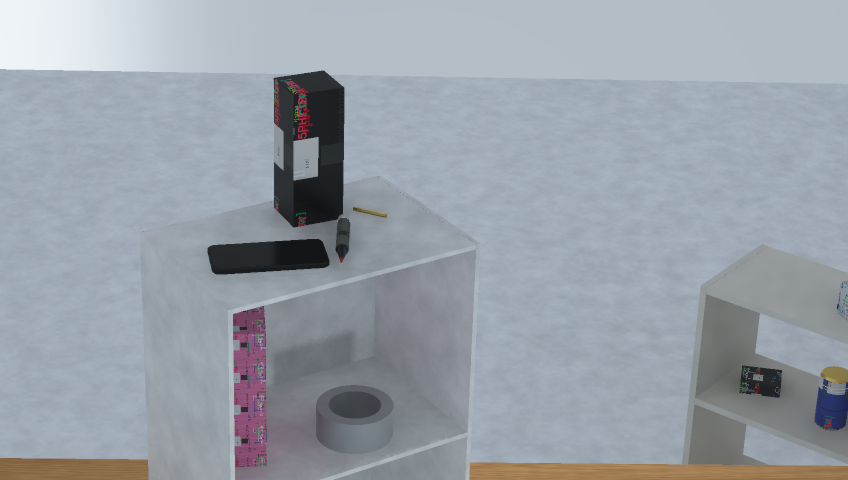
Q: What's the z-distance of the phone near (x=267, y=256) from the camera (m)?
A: 2.66
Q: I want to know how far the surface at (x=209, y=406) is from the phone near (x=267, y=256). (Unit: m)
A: 0.22
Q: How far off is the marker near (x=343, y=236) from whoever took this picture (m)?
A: 2.70
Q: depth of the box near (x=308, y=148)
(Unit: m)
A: 2.72
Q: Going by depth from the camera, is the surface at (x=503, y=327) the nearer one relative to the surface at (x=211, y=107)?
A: Yes
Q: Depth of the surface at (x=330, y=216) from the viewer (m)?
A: 2.78
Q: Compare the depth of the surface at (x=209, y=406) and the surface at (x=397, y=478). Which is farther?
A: surface at (x=397, y=478)
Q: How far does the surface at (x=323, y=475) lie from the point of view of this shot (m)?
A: 2.75
